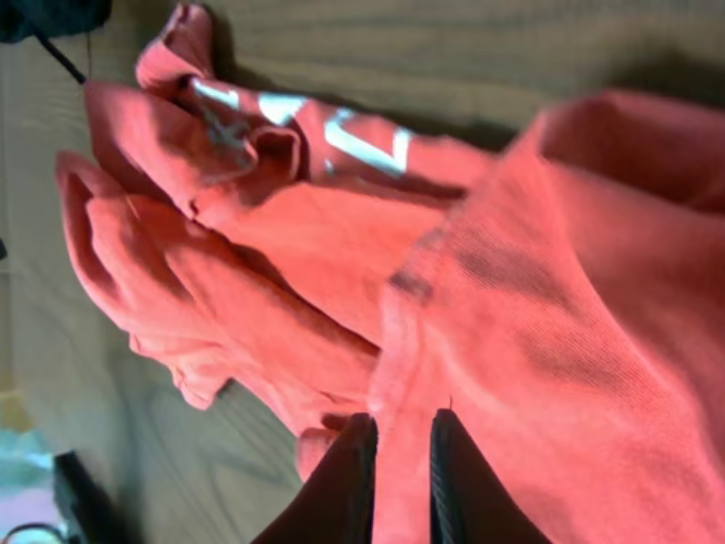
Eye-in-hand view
The distance between the lens and the point at x=82, y=47 is 49.3 cm.
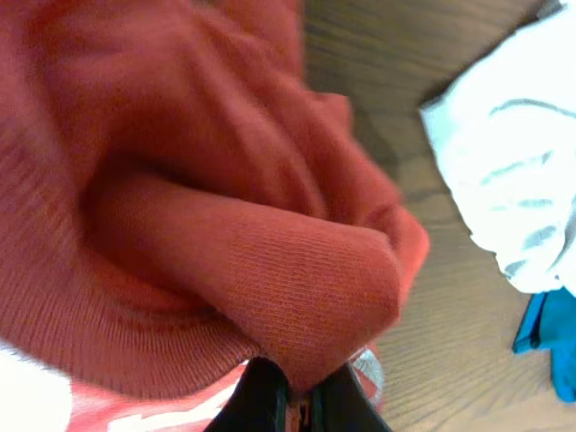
The distance between the lens and the point at x=504, y=202 is 25.1 cm.
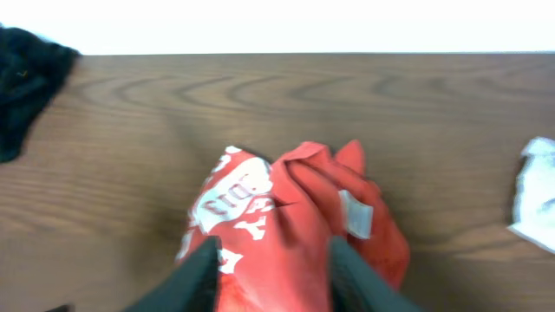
The distance between the lens and the point at x=536, y=232 is 31.6 cm.
